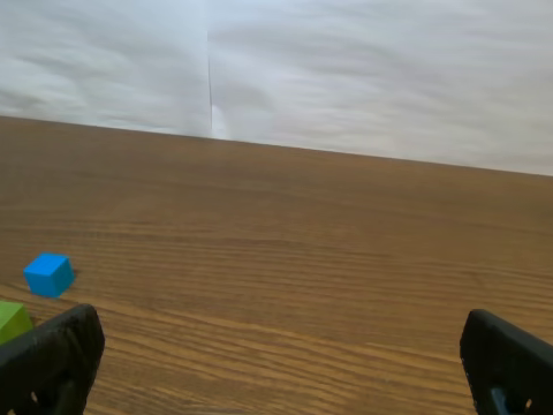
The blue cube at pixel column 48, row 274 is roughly 4.1 centimetres across.
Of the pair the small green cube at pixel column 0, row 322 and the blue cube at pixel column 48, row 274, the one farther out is the blue cube.
